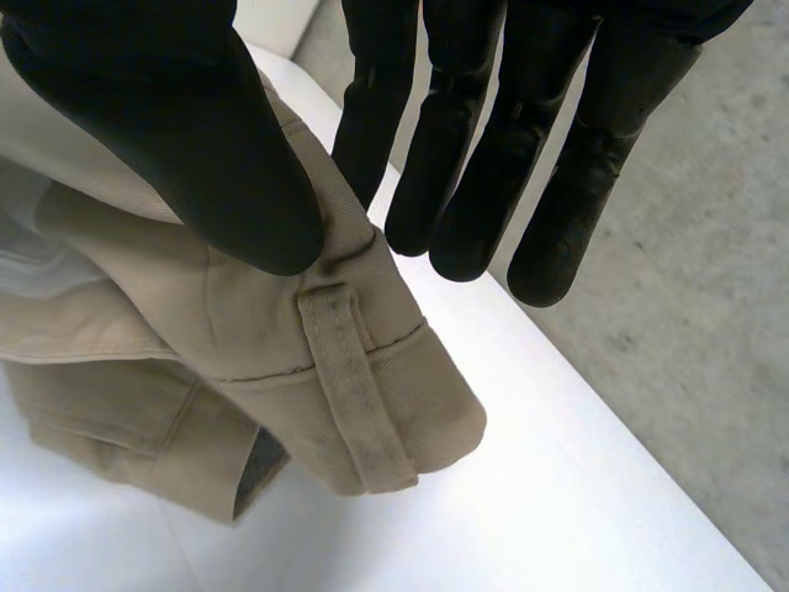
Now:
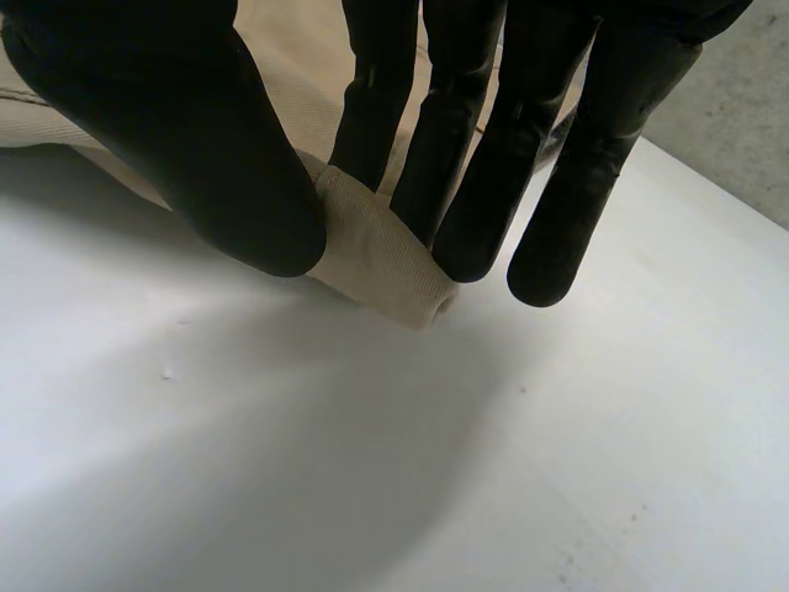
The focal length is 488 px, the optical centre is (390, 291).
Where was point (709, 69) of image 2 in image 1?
hidden
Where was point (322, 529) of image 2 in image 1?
out of view
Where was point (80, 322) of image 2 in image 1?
out of view
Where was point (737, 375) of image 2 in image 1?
[458, 564]
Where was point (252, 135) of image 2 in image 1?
on the gripper
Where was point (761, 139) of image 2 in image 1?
[592, 323]
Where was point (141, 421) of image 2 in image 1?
out of view
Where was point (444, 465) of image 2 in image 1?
out of view
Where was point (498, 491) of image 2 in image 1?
out of view
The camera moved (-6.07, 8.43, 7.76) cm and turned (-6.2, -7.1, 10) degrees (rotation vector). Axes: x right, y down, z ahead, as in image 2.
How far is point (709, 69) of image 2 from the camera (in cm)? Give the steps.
Match in image 1: hidden, so can't triangulate
Depth ≈ 52.9 cm
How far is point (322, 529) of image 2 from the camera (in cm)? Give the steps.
Match in image 1: out of view, so can't triangulate
Depth ≈ 11.1 cm
